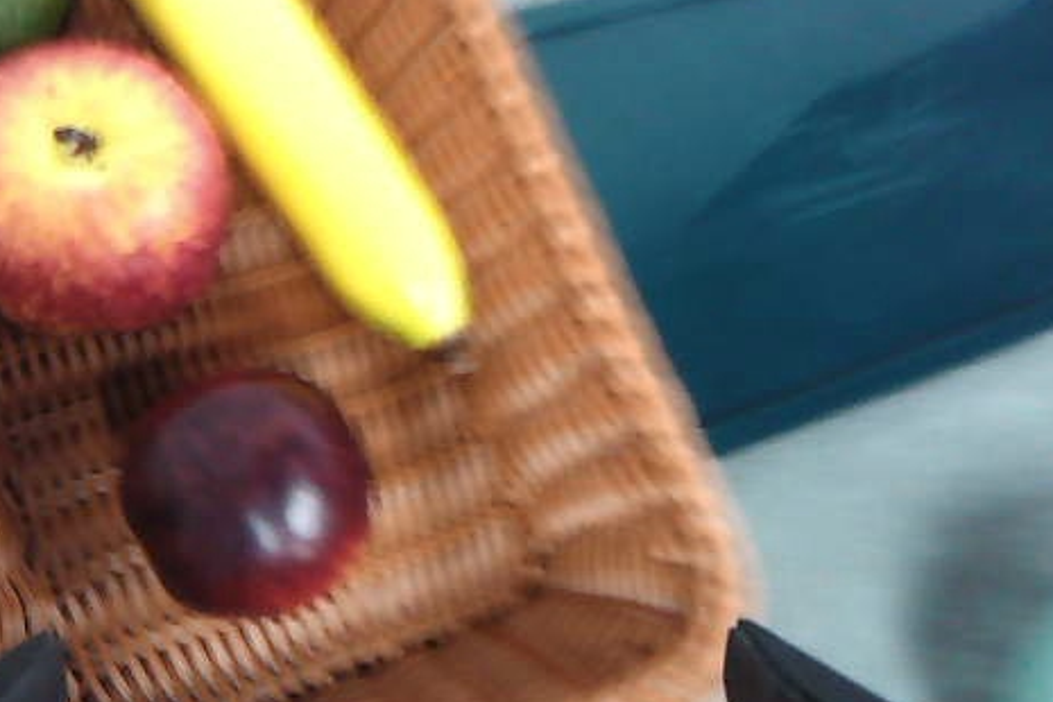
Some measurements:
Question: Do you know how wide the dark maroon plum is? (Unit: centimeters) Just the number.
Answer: 5.5

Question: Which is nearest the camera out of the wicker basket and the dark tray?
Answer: wicker basket

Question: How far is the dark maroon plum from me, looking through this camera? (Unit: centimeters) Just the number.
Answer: 22.8

